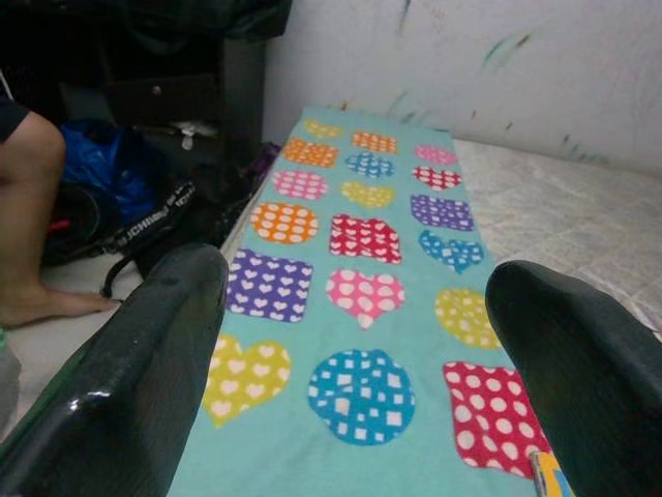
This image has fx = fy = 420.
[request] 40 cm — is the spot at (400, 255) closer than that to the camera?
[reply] no
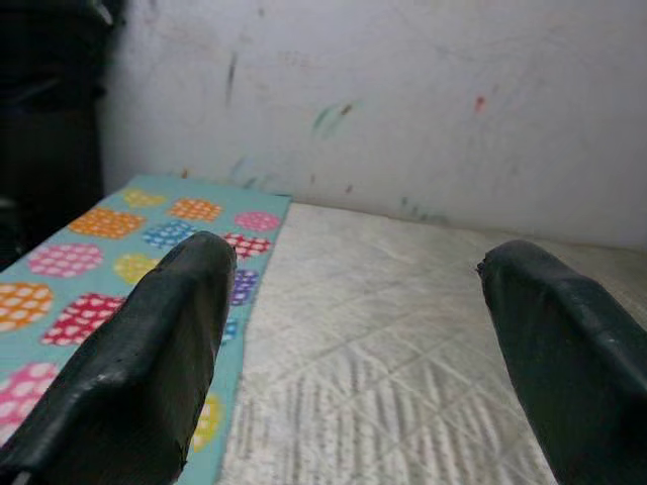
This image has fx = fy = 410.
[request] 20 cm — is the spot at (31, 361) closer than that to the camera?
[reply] no
